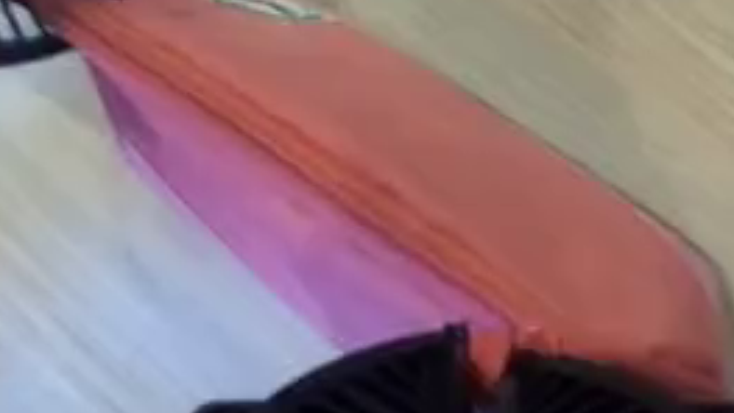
[request] Please tell me the depth of the surface at (436, 15) as seen from the camera. Use inches. Just the number.
[reply] 13.5
[request] Please tell me the depth of the surface at (612, 171) as seen from the camera. Use inches. Just the number.
[reply] 12.4
[request] Please tell me the depth of the surface at (654, 79) as seen from the camera. Use inches. Just the number.
[reply] 12.3
[request] Please tell me the depth of the surface at (104, 129) as seen from the camera. Use inches. Just the number.
[reply] 15.4
[request] Please tell me the depth of the surface at (160, 166) as seen from the camera. Use inches. Just the number.
[reply] 12.6
[request] Please tell me the depth of the surface at (637, 163) as seen from the camera. Use inches. Just the number.
[reply] 12.3
